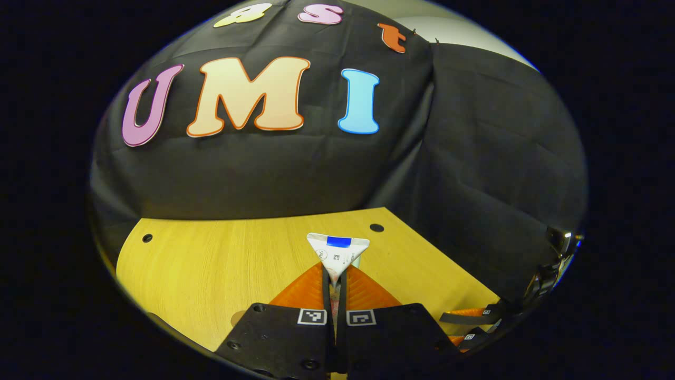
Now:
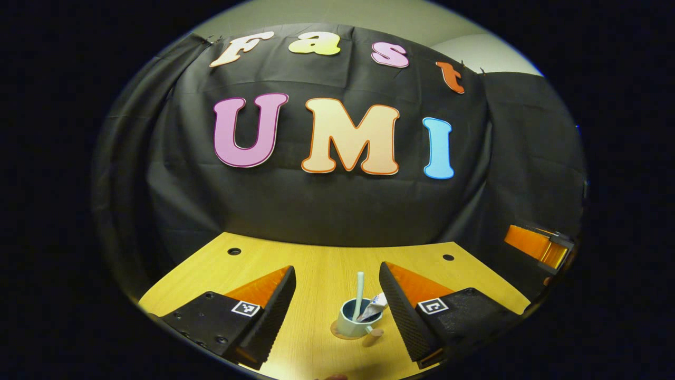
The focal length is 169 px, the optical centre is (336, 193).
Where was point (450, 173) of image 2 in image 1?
[373, 127]
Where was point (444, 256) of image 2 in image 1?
[371, 226]
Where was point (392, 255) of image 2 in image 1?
[306, 226]
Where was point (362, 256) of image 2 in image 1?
[270, 229]
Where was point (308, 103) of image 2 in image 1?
[203, 67]
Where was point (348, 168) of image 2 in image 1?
[238, 125]
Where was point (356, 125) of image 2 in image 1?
[252, 79]
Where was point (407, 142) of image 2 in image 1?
[317, 93]
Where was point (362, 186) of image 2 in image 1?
[259, 145]
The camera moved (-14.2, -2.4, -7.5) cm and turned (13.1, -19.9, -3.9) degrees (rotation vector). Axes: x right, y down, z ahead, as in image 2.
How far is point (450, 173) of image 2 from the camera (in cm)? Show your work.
Same point in image 1: (373, 127)
Lens distortion: too large to triangulate
Estimated depth ≈ 60.4 cm
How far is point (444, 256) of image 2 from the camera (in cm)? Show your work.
Same point in image 1: (371, 226)
Lens distortion: too large to triangulate
Estimated depth ≈ 55.6 cm
